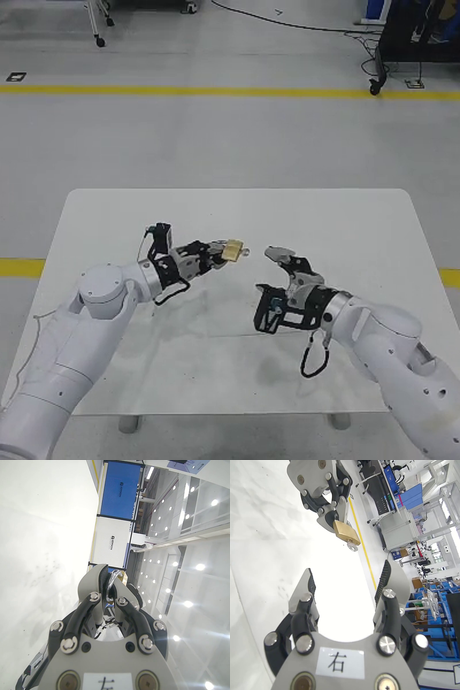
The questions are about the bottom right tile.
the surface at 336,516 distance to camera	17.7 centimetres.
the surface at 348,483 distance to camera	14.4 centimetres.
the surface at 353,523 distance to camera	214.2 centimetres.
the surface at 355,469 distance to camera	318.2 centimetres.
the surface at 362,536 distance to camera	231.2 centimetres.
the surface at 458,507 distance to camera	228.4 centimetres.
